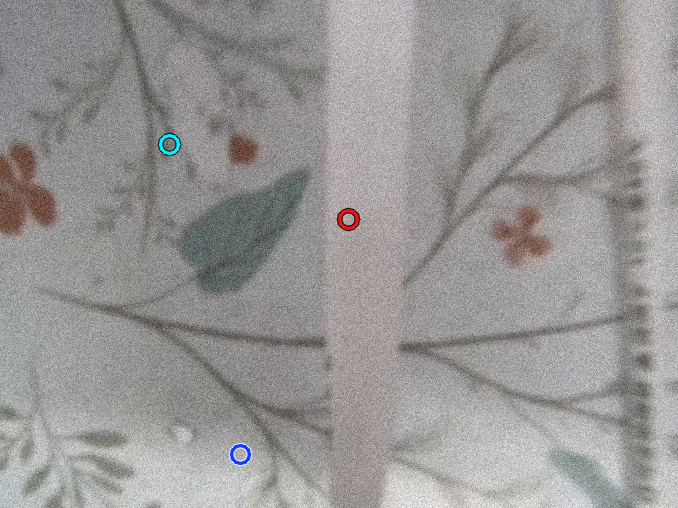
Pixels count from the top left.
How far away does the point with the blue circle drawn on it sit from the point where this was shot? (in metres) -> 0.123 metres
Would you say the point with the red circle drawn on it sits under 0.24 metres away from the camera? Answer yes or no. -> yes
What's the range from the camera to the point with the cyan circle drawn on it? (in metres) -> 0.116 metres
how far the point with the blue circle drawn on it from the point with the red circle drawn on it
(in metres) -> 0.055 metres
